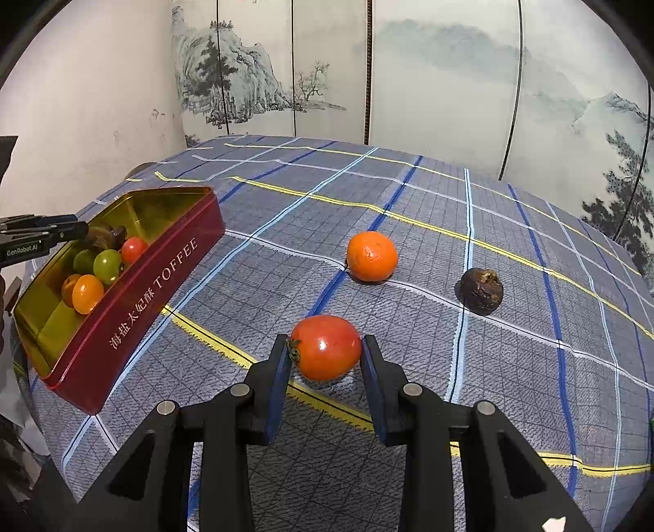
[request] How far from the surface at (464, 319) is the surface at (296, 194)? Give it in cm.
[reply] 24.9 centimeters
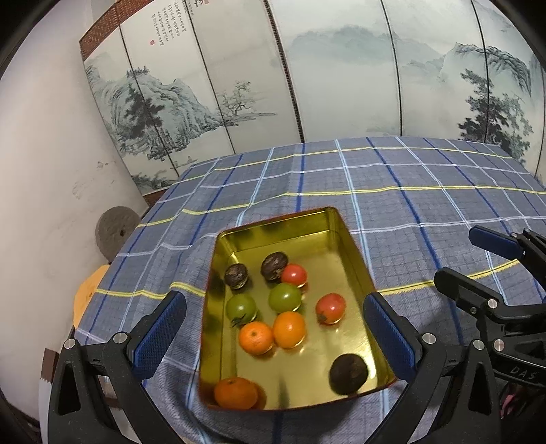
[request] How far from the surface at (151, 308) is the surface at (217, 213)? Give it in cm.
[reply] 23.9 centimeters
